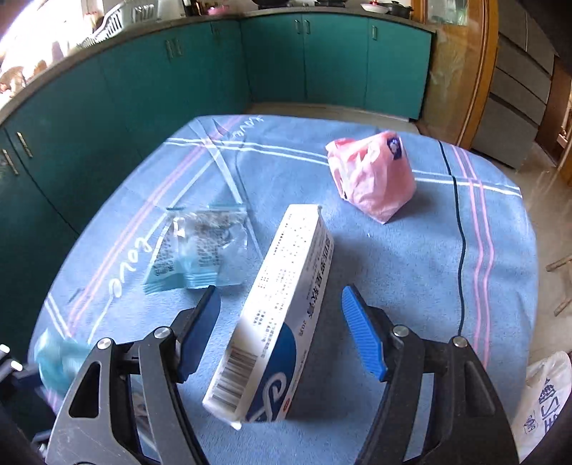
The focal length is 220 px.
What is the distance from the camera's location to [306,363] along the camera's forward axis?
119 millimetres

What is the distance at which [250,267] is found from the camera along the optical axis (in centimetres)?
16.4

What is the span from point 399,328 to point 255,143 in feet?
0.85

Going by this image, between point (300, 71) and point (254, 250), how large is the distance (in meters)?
1.52

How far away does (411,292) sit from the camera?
0.453 ft

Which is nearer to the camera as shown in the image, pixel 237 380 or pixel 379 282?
pixel 237 380

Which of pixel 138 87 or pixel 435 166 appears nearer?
pixel 435 166

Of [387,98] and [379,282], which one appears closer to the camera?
[379,282]

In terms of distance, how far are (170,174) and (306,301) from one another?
234 millimetres

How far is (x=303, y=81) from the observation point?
1264 millimetres

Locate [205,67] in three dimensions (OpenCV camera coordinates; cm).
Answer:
(-40.3, -84.9, 85.4)

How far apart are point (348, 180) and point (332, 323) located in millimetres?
107

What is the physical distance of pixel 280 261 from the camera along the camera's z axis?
12.1cm

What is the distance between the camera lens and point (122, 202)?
0.753 feet

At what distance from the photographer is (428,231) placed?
16.3 cm

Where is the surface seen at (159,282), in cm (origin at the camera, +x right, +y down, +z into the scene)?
(-8.8, 3.6, 13.7)

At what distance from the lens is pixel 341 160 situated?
0.17 m

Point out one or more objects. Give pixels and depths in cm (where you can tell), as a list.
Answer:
- pink bag [371,178]: 15.1 cm
- lined bin [543,400]
- clear wrapper [200,250]
- white-and-blue carton [282,315]: 10.2 cm
